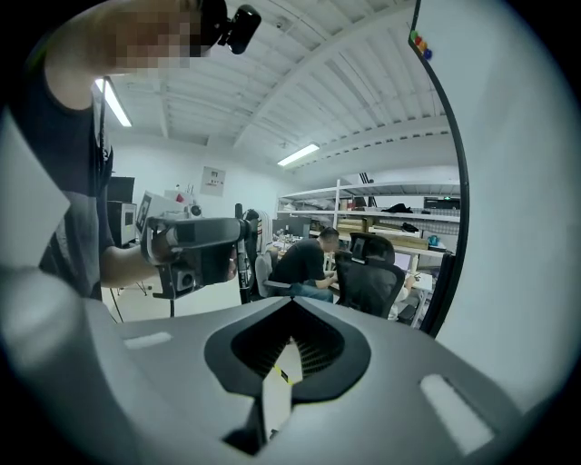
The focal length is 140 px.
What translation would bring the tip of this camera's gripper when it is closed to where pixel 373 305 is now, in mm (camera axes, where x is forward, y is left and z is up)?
(641, -534, -422)

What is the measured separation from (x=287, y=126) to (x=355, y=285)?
2573 millimetres

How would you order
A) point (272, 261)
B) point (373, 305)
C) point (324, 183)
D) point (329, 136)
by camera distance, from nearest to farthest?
point (373, 305)
point (272, 261)
point (329, 136)
point (324, 183)

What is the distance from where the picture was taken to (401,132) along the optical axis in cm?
144.1

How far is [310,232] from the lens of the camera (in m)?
2.047

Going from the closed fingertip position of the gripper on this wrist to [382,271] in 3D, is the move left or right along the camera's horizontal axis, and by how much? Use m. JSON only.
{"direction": "right", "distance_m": 0.506}

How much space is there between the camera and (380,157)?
6.968 feet

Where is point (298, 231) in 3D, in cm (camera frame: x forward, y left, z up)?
(243.0, -12.5, 0.4)

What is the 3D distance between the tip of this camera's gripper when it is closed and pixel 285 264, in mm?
1154

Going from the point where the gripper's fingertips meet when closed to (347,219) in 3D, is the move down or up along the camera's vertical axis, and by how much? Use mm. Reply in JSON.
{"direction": "up", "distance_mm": 238}

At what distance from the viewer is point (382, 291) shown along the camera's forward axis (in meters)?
0.681

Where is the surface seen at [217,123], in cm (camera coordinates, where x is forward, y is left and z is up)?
(200.5, 136.6, 199.3)

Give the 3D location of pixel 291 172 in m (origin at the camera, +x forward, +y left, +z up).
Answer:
(3.858, -0.021, 1.733)

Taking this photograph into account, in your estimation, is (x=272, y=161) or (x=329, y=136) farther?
(x=272, y=161)

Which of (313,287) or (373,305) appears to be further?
(313,287)

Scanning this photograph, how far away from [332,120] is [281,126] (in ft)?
2.889

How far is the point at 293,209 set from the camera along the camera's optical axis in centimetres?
356.4

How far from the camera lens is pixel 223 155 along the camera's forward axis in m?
2.562

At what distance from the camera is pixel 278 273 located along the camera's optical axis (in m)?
1.233

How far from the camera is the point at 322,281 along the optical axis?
118.6cm

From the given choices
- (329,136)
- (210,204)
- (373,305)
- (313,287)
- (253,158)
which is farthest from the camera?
(253,158)

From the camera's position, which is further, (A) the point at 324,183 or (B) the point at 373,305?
(A) the point at 324,183

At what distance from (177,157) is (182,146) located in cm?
25.8

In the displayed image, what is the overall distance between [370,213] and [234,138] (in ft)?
9.897

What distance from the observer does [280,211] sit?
3572mm

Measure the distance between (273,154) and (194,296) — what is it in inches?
130.96

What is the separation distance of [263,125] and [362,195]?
2.163 m
